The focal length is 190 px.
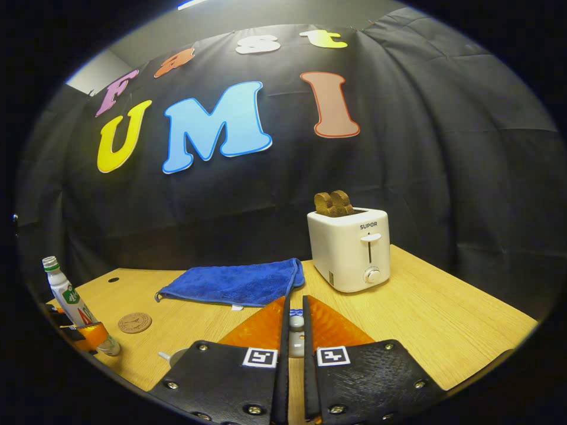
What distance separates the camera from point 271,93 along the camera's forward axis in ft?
1.695

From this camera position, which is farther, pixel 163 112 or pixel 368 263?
pixel 163 112

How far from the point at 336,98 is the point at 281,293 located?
0.689 meters

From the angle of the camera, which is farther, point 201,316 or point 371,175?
point 371,175

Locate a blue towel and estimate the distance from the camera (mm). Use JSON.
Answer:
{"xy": [233, 283], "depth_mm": 393}

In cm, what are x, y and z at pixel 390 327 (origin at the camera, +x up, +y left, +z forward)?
(-18.4, -15.0, 18.5)

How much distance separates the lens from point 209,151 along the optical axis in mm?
515

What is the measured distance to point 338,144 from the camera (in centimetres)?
54.1

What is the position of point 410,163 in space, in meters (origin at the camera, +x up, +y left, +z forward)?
(0.189, -0.422, 0.504)

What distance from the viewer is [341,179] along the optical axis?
549mm

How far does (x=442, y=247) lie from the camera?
454mm

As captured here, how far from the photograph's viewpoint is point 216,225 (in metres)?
0.546

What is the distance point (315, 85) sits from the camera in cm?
52.4

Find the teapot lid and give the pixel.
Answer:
(296, 321)

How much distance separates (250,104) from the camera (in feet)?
1.678

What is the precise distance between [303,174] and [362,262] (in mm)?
344

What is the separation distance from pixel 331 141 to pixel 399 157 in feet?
0.795

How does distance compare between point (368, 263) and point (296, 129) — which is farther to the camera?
point (296, 129)

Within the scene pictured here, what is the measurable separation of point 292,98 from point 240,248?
1.915 feet
